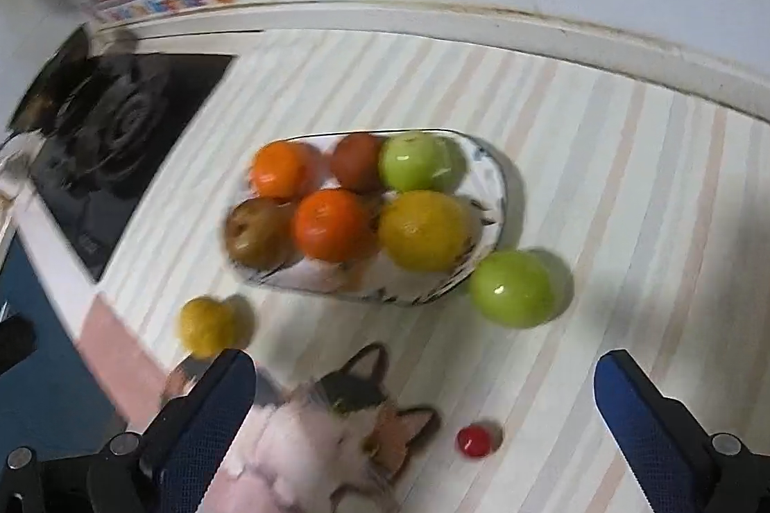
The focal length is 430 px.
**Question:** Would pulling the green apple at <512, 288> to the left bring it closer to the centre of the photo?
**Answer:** Yes.

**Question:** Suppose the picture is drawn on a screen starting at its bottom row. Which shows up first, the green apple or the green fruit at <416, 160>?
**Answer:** The green apple.

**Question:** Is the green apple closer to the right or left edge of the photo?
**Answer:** Right.

